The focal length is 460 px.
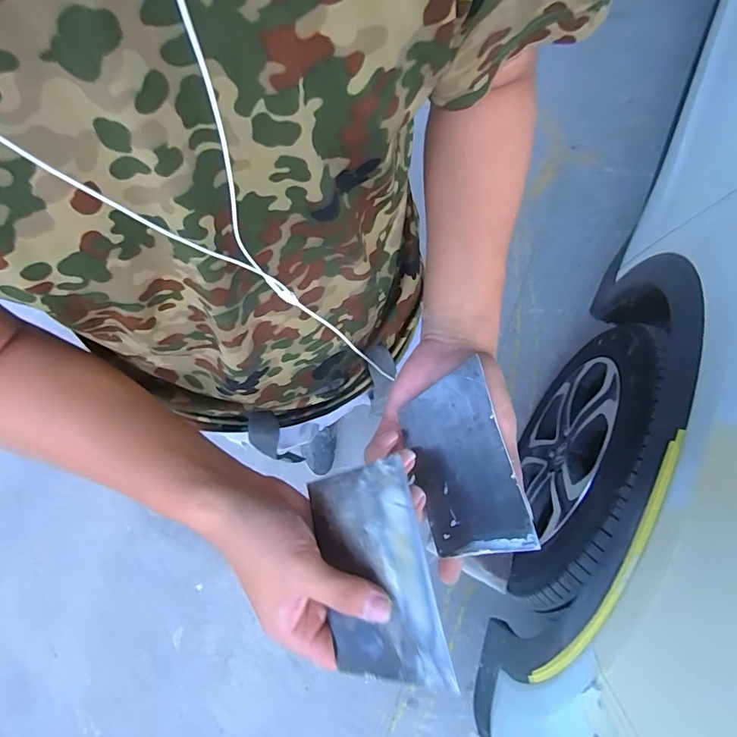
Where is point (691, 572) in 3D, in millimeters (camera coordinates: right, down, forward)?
(362, 229, 516)

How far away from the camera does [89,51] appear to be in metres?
0.151

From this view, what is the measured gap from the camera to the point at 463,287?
1.161 ft

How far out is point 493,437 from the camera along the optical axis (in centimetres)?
30.6

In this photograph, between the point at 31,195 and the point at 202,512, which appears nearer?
the point at 31,195

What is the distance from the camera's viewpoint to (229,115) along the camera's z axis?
19.2 cm

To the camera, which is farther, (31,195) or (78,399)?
(78,399)

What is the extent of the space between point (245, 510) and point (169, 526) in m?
1.154

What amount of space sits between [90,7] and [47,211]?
0.082 meters

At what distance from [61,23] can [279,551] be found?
262 millimetres

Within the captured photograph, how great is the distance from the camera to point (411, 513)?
0.973 ft

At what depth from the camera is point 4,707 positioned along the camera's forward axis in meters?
1.170

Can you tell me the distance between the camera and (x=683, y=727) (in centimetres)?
47.5

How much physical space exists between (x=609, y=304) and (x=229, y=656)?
4.306 feet

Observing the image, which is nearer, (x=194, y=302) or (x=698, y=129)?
(x=194, y=302)

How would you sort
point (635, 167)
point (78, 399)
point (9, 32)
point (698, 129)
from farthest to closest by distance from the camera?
point (635, 167) > point (698, 129) > point (78, 399) > point (9, 32)

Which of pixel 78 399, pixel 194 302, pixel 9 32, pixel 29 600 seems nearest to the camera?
pixel 9 32

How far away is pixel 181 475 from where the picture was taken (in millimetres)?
313

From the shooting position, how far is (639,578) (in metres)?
0.561

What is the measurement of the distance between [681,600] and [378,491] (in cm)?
43.4

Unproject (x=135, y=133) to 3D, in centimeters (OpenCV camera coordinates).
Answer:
(-8.9, -8.9, 17.5)

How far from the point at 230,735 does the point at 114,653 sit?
1.196 ft

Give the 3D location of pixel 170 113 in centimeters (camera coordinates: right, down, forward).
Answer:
(-7.8, -10.0, 18.1)
